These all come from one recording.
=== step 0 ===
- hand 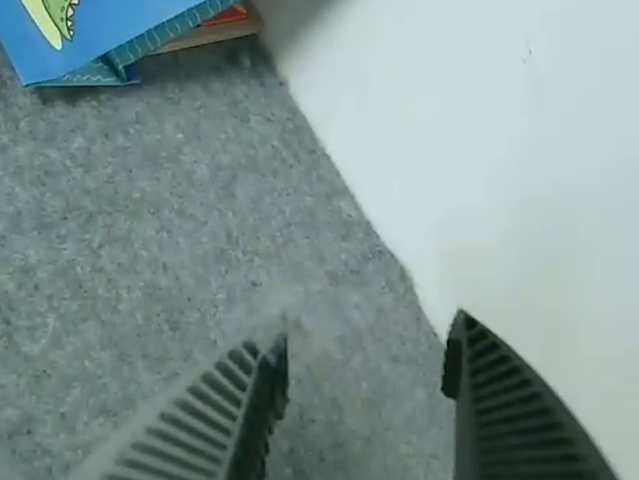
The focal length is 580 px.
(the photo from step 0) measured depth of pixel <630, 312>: 37.8 centimeters
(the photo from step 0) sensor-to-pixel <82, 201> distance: 35.6 centimeters
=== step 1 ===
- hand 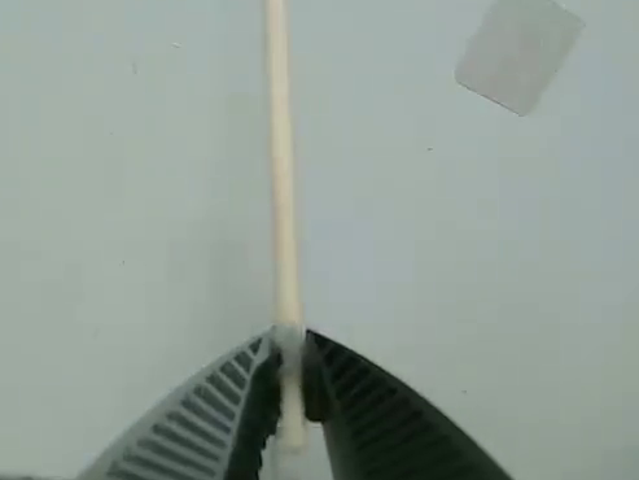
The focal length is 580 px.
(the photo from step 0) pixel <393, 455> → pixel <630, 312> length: 18.8 centimeters
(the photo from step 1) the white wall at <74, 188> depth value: 31.9 centimeters
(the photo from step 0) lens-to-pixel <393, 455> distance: 41.8 centimeters
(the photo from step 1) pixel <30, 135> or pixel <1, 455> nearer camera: pixel <30, 135>
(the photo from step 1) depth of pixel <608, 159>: 36.6 centimeters
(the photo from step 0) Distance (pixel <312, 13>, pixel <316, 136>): 9.5 centimeters
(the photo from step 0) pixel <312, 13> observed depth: 44.5 centimeters
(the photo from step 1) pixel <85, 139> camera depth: 30.7 centimeters
